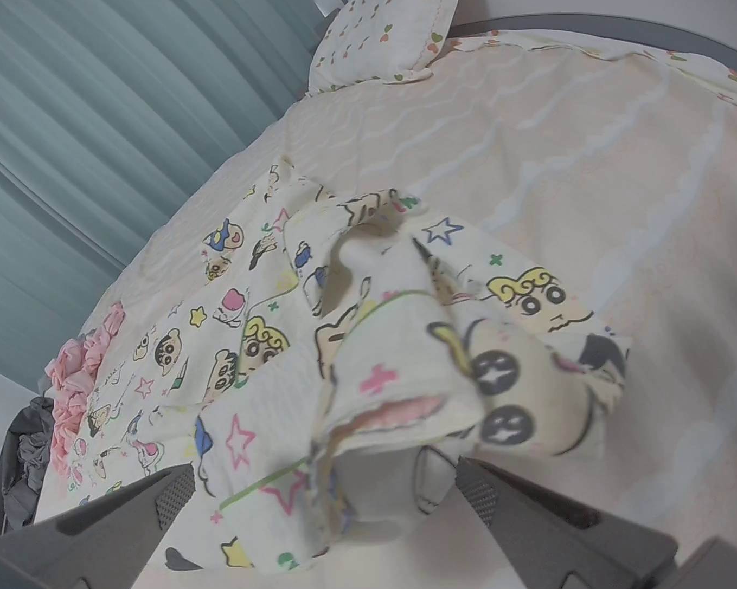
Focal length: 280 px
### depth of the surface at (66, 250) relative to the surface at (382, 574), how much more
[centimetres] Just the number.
89.9

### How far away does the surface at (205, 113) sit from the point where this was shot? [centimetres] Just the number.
106.7

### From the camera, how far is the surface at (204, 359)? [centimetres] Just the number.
20.9

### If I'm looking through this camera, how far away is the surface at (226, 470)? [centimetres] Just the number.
10.7

